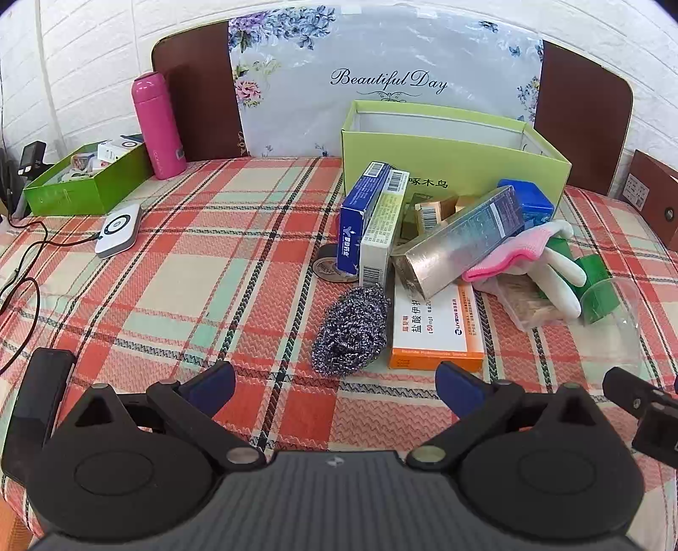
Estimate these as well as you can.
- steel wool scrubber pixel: (x=352, y=331)
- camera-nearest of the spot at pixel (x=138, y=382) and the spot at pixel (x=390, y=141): the spot at pixel (x=138, y=382)
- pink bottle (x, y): (x=159, y=124)
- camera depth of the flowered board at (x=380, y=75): 377 mm
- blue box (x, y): (x=359, y=217)
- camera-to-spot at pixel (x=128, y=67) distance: 392 mm
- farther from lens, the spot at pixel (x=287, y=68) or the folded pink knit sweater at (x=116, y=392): not in view
